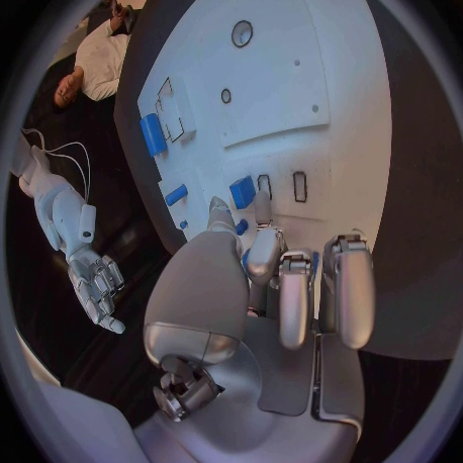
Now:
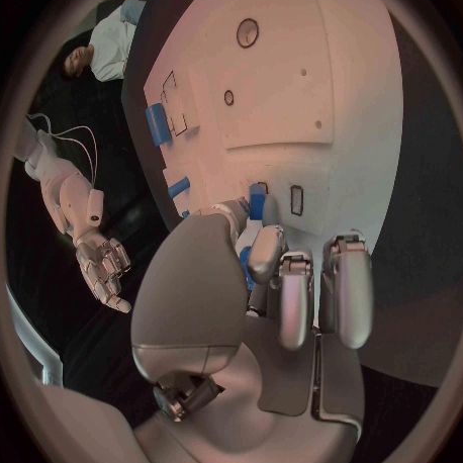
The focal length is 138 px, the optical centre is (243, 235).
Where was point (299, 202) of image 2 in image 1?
[303, 188]
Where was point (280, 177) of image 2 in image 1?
[282, 166]
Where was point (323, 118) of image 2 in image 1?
[319, 102]
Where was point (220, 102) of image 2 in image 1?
[218, 102]
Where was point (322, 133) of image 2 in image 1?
[320, 116]
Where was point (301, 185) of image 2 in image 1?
[304, 170]
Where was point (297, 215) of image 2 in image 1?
[301, 202]
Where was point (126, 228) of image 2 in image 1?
[122, 250]
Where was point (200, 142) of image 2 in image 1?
[197, 146]
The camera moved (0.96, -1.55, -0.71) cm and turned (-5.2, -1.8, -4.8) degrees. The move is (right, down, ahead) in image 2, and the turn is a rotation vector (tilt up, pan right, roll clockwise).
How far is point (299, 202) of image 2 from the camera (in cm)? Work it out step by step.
Match in image 1: (303, 188)
Lens distortion: too large to triangulate
Depth ≈ 11.7 cm
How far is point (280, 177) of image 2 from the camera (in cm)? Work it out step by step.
Match in image 1: (282, 166)
Lens distortion: too large to triangulate
Depth ≈ 11.7 cm
